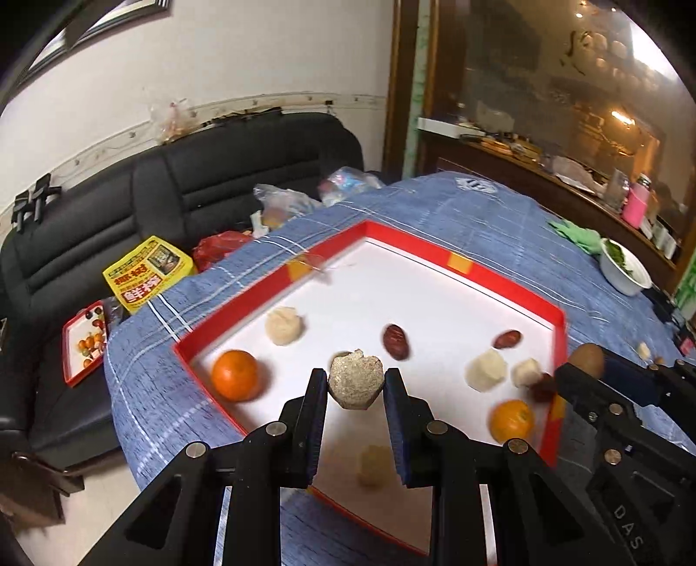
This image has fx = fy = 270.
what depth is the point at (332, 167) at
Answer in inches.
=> ~43.7 in
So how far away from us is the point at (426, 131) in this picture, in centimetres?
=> ~94.5 cm
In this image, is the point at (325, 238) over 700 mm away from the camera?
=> No
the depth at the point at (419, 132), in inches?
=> ~40.7 in
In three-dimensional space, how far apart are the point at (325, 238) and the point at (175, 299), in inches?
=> ~7.3 in
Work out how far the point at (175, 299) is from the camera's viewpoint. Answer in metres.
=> ~0.222 m
